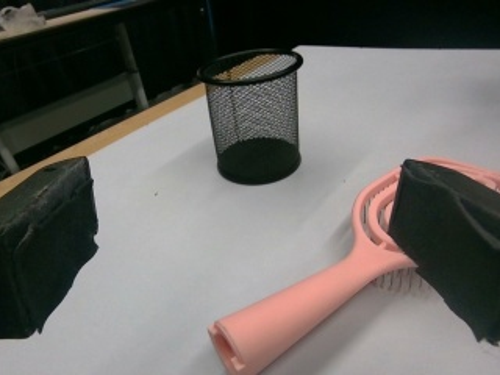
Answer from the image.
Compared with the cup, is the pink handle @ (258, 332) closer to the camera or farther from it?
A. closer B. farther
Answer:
A. closer
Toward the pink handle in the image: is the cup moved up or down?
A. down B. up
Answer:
A. down
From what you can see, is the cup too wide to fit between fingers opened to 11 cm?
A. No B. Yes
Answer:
A. No
